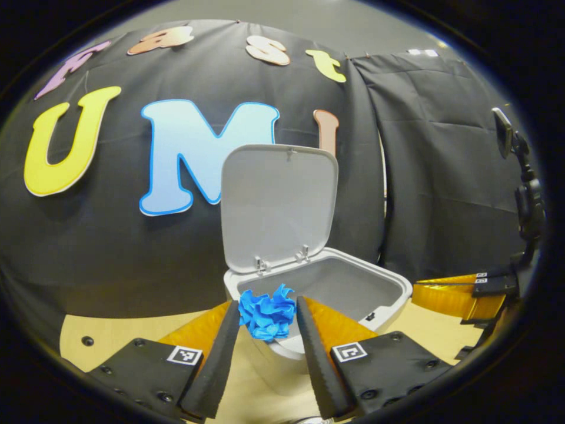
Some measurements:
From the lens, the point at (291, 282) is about 30.4cm away.
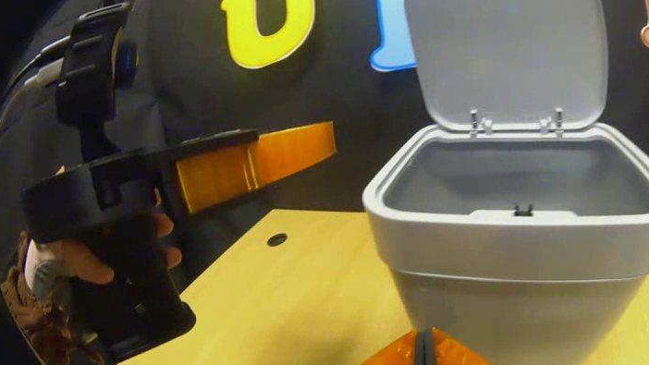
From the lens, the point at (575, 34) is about 16.3cm away.
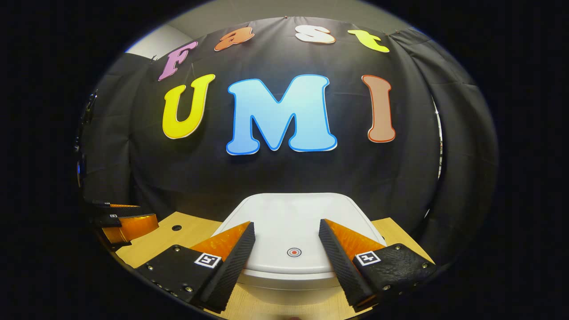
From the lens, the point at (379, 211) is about 51.0cm away.
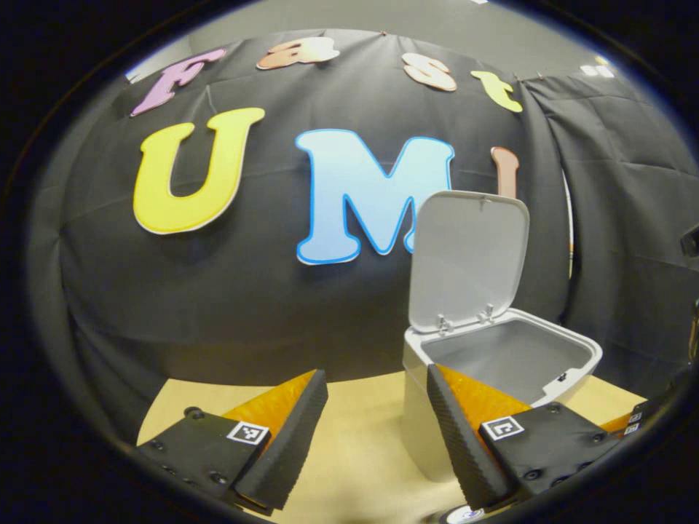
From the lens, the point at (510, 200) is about 24.1cm away.
